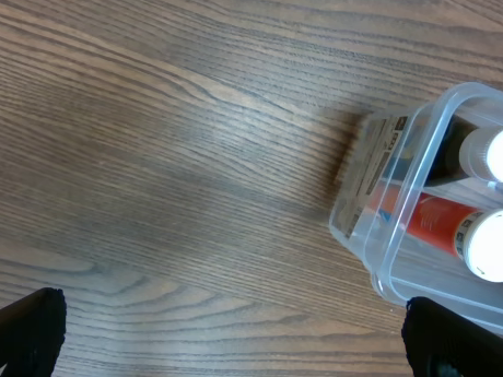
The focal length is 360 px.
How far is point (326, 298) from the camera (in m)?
0.31
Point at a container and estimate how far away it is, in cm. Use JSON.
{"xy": [412, 269], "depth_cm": 31.6}
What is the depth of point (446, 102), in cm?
19.2
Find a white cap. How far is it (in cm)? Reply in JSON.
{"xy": [500, 148], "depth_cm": 18.0}
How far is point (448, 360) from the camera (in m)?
0.08
